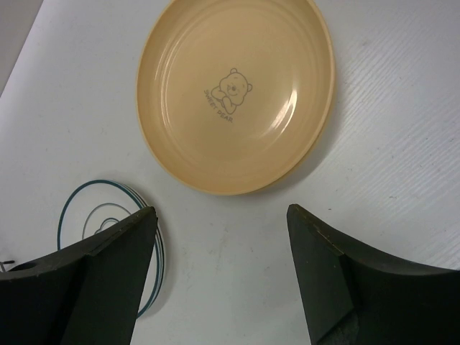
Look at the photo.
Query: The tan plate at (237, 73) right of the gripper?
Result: yep
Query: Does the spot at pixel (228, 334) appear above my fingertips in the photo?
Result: nope
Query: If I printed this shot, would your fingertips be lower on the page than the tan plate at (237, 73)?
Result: yep
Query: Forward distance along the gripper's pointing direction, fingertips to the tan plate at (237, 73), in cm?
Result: around 16.7 centimetres
